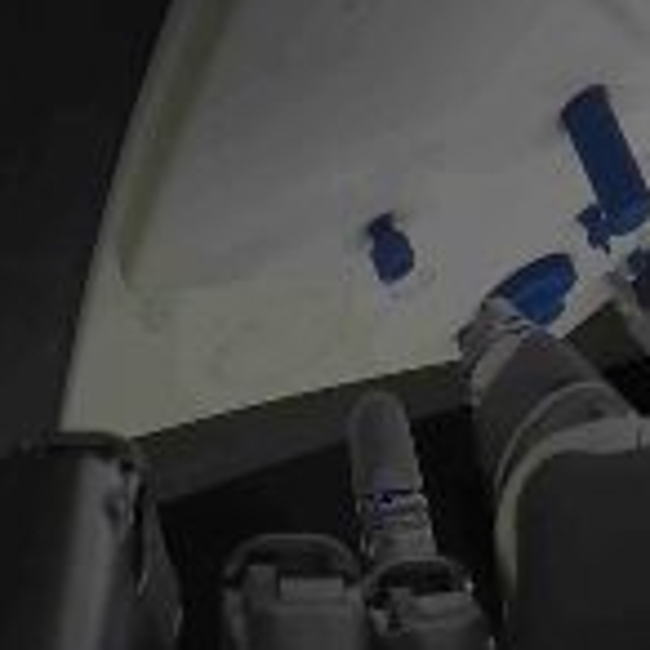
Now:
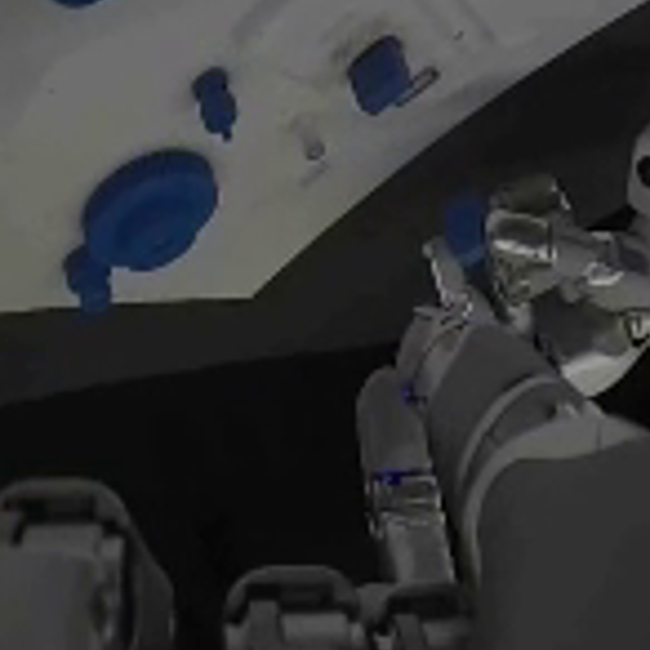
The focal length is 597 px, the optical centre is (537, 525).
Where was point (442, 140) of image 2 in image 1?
out of view
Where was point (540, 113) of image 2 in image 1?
out of view
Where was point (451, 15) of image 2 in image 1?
out of view
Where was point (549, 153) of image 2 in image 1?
out of view
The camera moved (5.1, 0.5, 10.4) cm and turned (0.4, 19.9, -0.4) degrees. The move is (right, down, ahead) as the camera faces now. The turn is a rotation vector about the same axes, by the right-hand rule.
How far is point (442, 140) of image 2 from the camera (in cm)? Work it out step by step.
Same point in image 1: out of view, so can't triangulate
Depth ≈ 34.0 cm
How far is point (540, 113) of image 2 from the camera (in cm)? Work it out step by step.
Same point in image 1: out of view, so can't triangulate
Depth ≈ 37.0 cm
